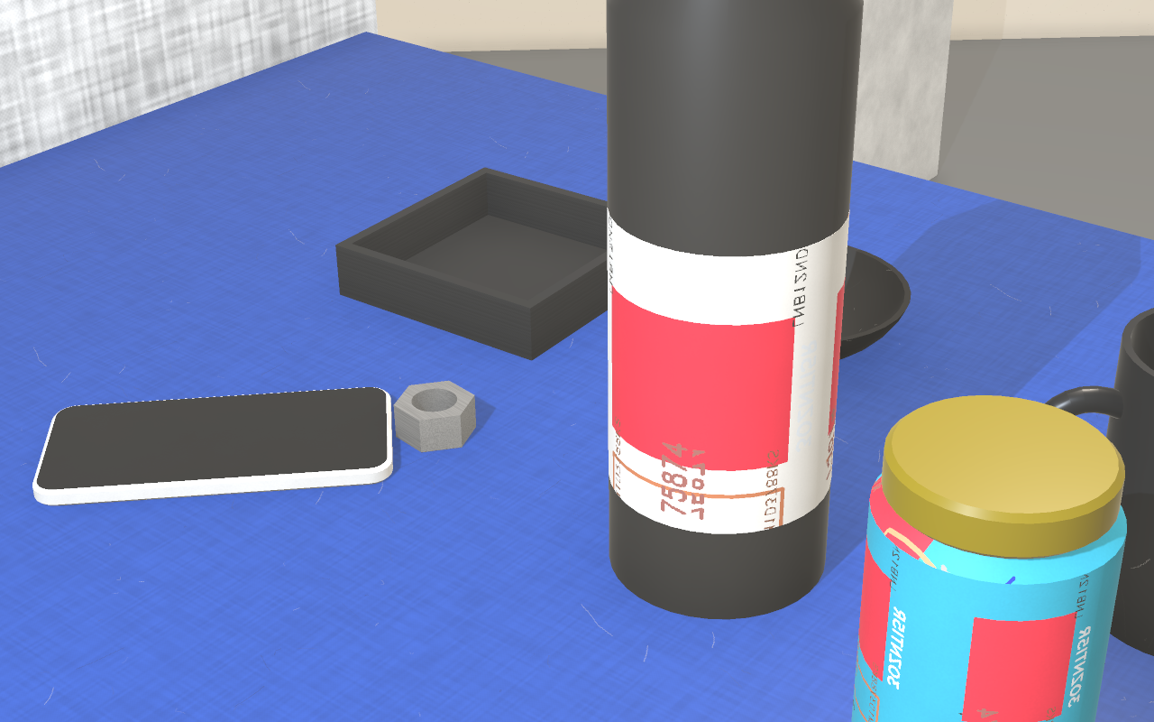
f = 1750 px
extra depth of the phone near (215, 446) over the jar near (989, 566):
30 cm.
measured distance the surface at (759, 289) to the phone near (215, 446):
29 cm.
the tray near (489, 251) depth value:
96 cm.
